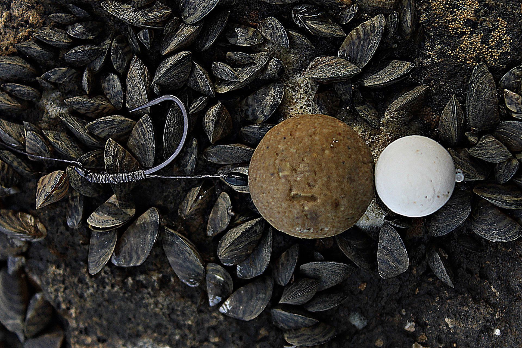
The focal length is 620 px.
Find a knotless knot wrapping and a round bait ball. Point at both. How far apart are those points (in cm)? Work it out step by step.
Knotless knot wrapping: pixel (115, 177), depth ~ 12.7 cm
Round bait ball: pixel (311, 176), depth ~ 11.0 cm
Offset across the image ~ 3.9 cm
Depth offset = 12.7 - 11.0 = 1.7 cm
Distance = sqrt(offset across the image**2 + depth offset**2) = sqrt(3.9**2 + 1.7**2) = 4.3 cm
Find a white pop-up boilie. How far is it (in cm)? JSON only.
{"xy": [415, 176], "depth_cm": 10.9}
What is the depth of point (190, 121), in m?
0.127
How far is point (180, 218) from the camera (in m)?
0.134
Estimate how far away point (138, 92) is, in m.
0.128
